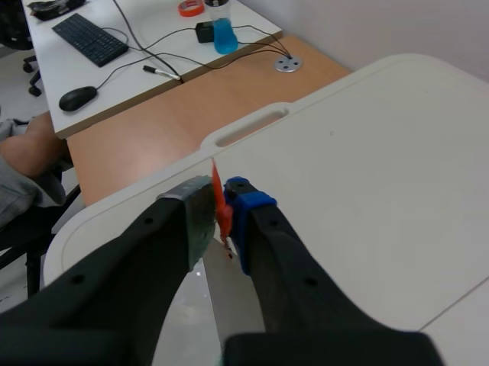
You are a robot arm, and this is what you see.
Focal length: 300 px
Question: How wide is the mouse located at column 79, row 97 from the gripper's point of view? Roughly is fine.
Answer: A grasp on the mouse located at column 79, row 97 requires a jaw opening of about 2 in.

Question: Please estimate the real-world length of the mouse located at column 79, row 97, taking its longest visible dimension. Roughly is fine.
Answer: In real life, the mouse located at column 79, row 97 is about 4 in long.

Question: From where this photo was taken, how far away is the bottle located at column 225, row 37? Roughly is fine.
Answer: The distance from the camera to the bottle located at column 225, row 37 is 33 in.

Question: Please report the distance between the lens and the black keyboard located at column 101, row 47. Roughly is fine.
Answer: The distance from the camera to the black keyboard located at column 101, row 47 is 37 in.

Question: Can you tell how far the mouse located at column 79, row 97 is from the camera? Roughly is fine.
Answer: Looking through the camera, the mouse located at column 79, row 97 is about 31 in away.

